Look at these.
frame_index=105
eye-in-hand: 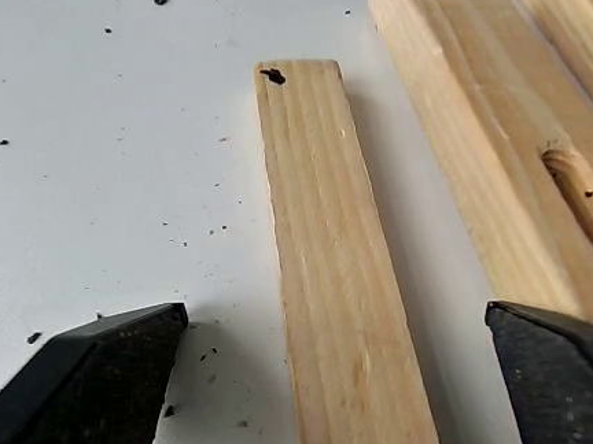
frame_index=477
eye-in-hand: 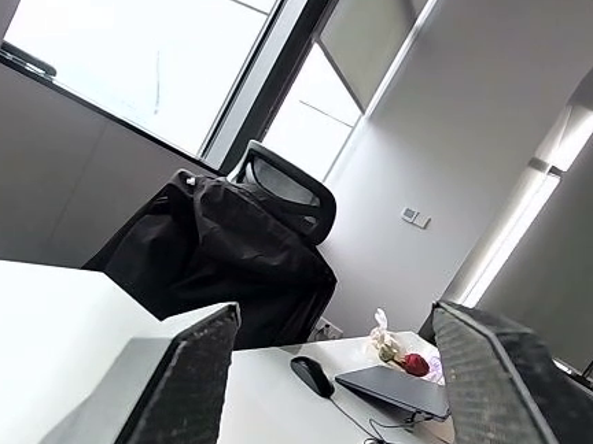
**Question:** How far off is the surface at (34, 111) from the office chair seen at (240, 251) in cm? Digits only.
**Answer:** 70.8

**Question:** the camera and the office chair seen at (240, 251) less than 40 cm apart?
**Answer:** no

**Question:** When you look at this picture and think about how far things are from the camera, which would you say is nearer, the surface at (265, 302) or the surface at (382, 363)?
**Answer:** surface at (265, 302)

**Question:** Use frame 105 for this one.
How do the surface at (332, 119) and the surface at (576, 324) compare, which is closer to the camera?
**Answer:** surface at (576, 324)

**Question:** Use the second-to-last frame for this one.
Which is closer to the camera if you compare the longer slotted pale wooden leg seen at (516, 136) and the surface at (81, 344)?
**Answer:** surface at (81, 344)

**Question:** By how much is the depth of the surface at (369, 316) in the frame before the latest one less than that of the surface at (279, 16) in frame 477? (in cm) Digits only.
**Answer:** 185.1

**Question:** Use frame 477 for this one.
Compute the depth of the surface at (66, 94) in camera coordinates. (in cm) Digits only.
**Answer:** 119.6

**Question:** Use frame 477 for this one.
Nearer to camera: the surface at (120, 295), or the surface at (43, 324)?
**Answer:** surface at (43, 324)

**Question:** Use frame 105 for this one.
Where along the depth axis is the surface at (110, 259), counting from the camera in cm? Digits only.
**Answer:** 10.2

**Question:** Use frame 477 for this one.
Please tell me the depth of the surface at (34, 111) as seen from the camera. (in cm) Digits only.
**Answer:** 115.6

